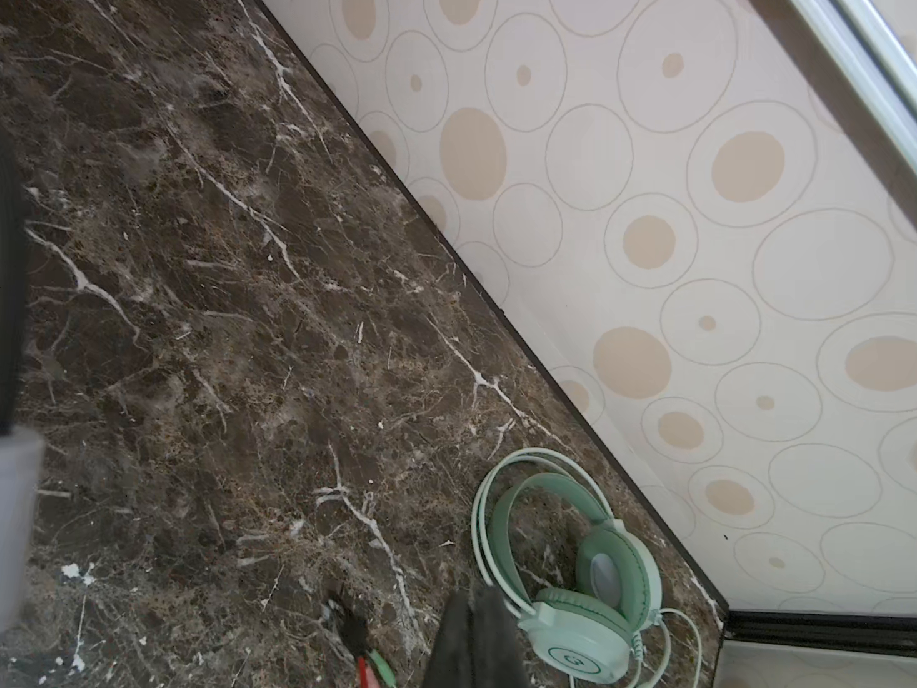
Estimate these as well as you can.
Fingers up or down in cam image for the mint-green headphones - down
